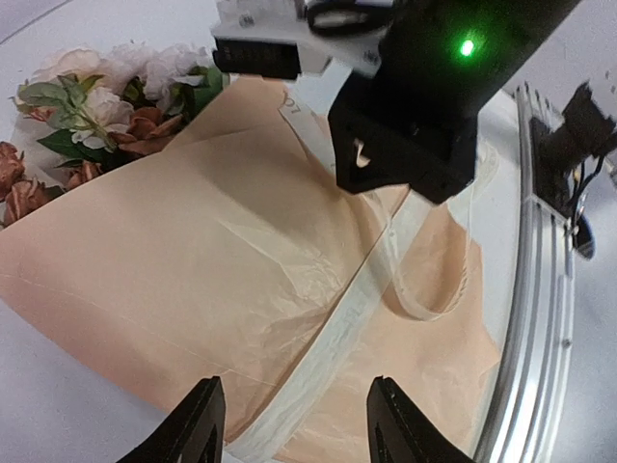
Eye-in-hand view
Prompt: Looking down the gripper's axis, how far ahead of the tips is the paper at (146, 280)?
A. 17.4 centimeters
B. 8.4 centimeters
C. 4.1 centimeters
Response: B.

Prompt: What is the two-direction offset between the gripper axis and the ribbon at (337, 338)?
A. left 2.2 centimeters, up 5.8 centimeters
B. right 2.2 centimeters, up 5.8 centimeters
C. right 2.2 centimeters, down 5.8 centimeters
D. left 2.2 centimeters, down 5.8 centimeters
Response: C.

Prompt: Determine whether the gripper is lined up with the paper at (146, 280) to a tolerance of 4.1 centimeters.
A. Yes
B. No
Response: B.

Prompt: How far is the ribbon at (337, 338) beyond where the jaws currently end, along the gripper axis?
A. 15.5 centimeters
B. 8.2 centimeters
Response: B.

